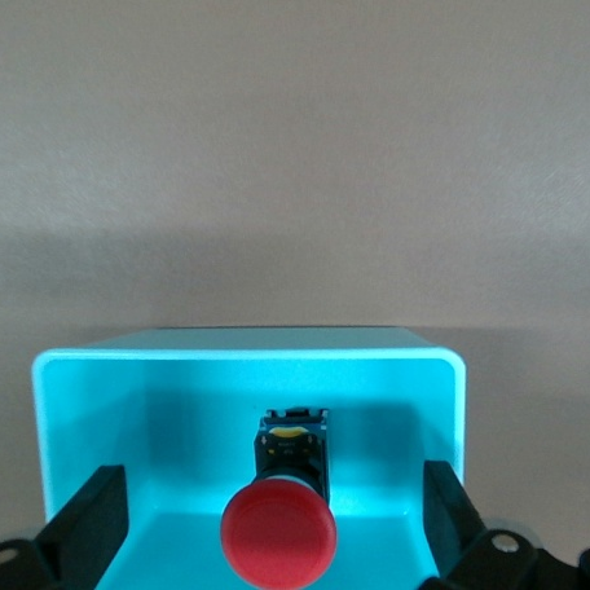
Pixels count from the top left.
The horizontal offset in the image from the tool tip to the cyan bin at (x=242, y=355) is 1.2 cm left.
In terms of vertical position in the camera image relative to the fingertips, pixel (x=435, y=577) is further down.
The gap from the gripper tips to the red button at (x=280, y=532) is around 1.7 cm.
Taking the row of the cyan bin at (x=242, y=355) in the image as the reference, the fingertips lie below it.
